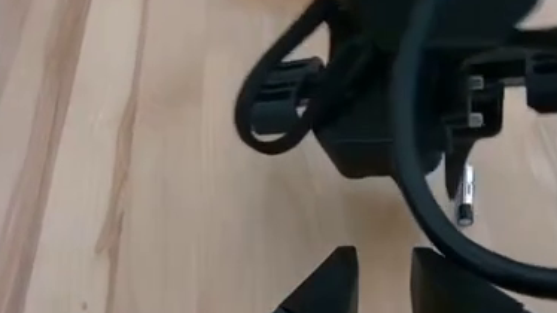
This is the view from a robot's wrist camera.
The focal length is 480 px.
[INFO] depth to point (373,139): 19.1 cm.
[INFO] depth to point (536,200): 31.1 cm.
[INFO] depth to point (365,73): 19.2 cm.
